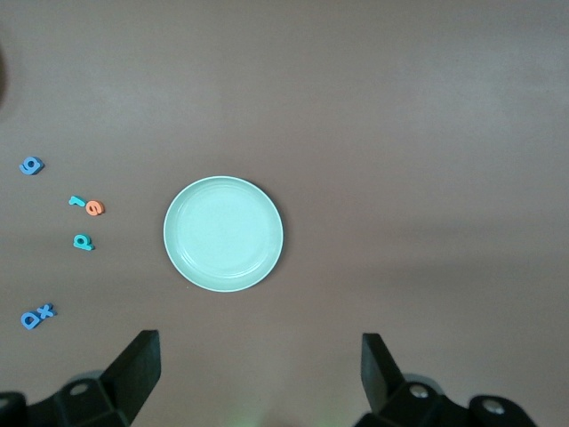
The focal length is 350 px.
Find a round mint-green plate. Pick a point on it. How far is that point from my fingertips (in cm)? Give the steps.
Where the fingertips would meet: at (263, 340), depth ≈ 16.4 cm
Round mint-green plate: at (222, 222), depth ≈ 58.7 cm
Forward = object depth - fingertip depth = 58.7 - 16.4 = 42.3 cm
Right of the fingertips ≈ -9.8 cm
Down from the fingertips ≈ -4.6 cm
Total distance = √(forward² + right² + down²) = √(42.3² + (-9.8)² + (-4.6)²) = 43.7 cm
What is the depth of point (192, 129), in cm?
56.3
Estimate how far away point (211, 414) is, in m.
0.669
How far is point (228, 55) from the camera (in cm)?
54.0
